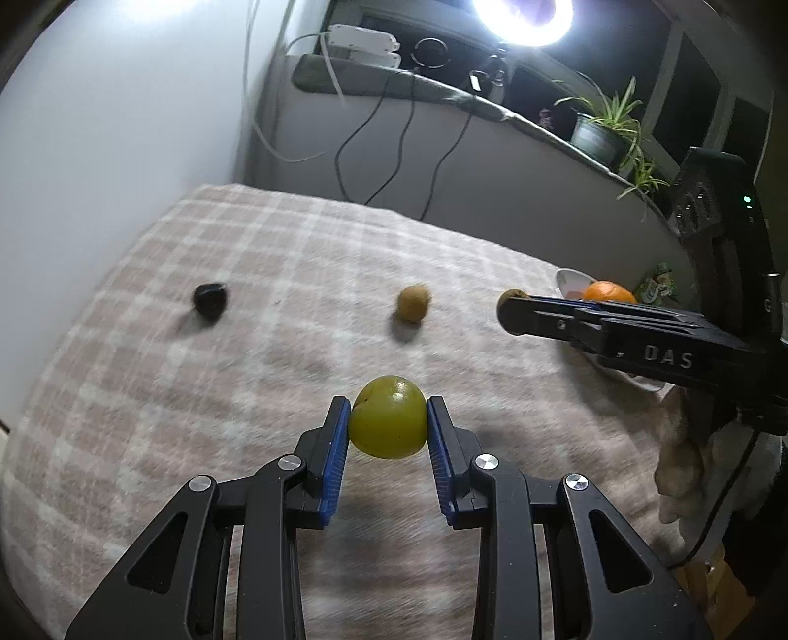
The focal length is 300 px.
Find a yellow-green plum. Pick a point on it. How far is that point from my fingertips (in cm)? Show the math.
Where the fingertips would meet: at (387, 406), depth ≈ 13.1 cm
Yellow-green plum: at (388, 417), depth ≈ 10.6 cm
Ahead = object depth − fingertip depth = 10.6 − 13.1 = -2.5 cm
Right of the fingertips ≈ 0.0 cm
Down from the fingertips ≈ -0.2 cm
Straight-line distance = √(ahead² + right² + down²) = √((-2.5)² + 0.0² + (-0.2)²) = 2.5 cm
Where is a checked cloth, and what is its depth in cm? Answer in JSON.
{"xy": [296, 276], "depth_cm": 22.1}
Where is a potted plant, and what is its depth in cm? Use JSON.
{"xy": [606, 128], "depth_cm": 48.7}
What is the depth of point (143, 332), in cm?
14.4
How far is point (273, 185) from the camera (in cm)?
56.3
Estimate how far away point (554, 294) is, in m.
0.328
